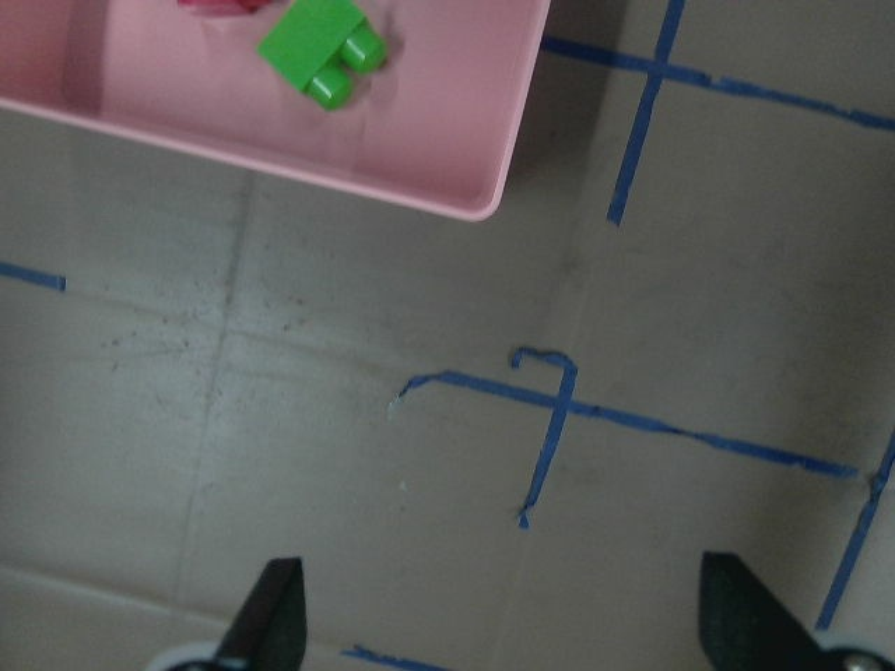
(1) How far does the TCP still need to travel forward to reach the level of the green block seen at column 315, row 42 in millimetres? Digits only.
Solution: 264
(2) sideways and vertical correction to aim the gripper at the green block seen at column 315, row 42 in millimetres? Digits only. Count right and up as positive.
Solution: [-96, +210]
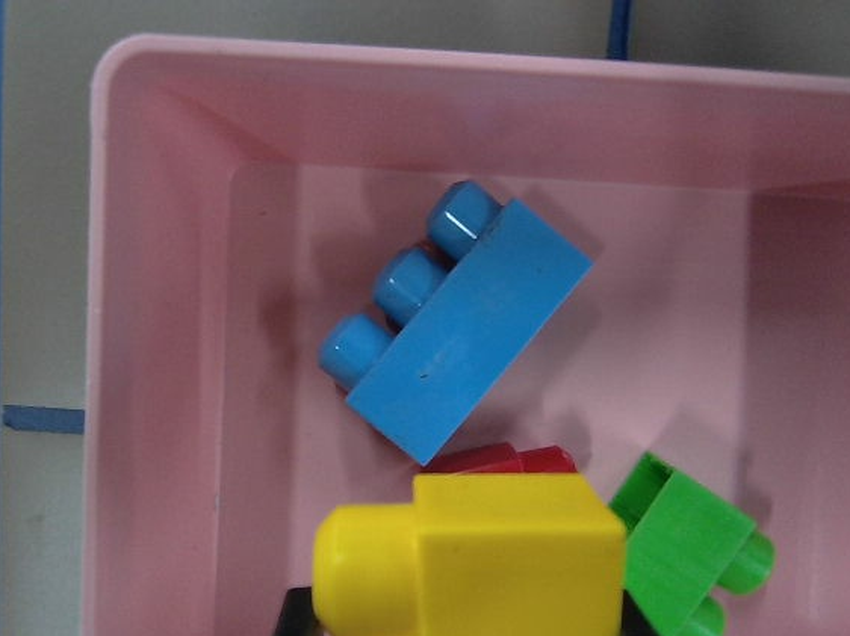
(3) How far does the TCP still need to travel forward to reach the level of the blue block seen at column 471, row 342 in millimetres? Digits only.
Solution: 97
(4) sideways and vertical correction to aim the gripper at the blue block seen at column 471, row 342 in millimetres? Digits only. Count right and up as positive.
Solution: [+8, +55]
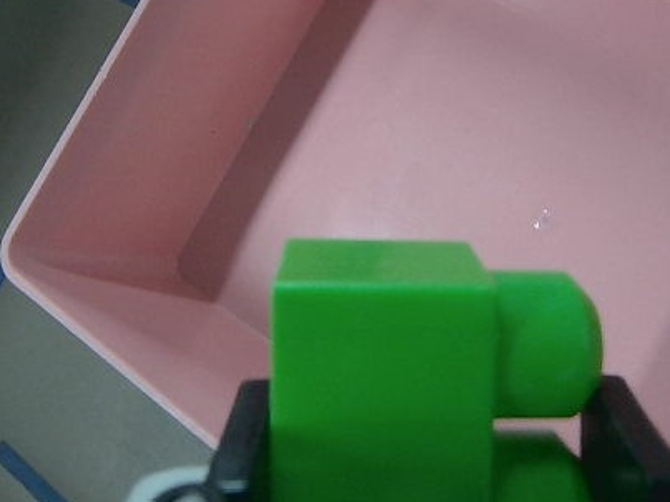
(5) How far does the TCP still need to travel forward to reach the level of the box seen at column 185, row 70 in millimetres? Digits only.
Solution: 183
(6) sideways and vertical correction to aim the gripper at the box seen at column 185, row 70 in millimetres? Digits only. Count right and up as positive.
Solution: [-93, +67]
